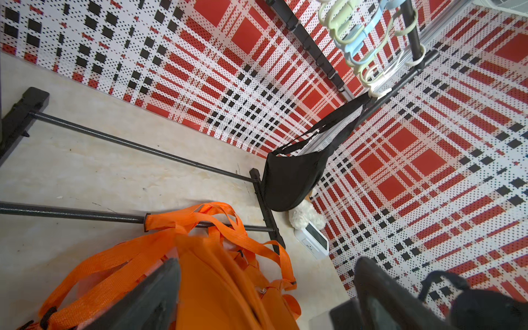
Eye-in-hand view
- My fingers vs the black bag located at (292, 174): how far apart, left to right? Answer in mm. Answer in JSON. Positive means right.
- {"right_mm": 75}
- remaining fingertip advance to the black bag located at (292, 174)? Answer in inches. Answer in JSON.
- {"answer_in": 15.8}
